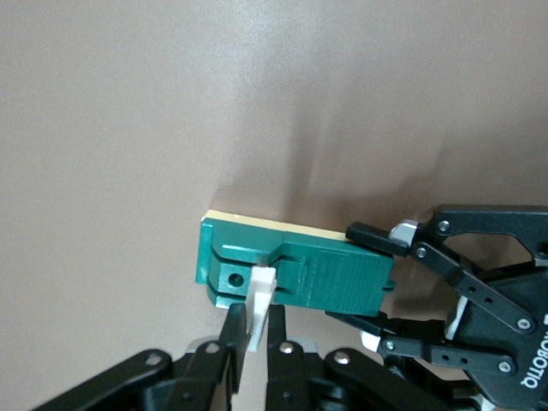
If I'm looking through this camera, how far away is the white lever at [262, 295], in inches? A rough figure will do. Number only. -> 6
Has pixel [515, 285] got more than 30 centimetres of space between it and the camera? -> No
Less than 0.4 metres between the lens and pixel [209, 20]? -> Yes
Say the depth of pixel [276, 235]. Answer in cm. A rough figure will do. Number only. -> 20
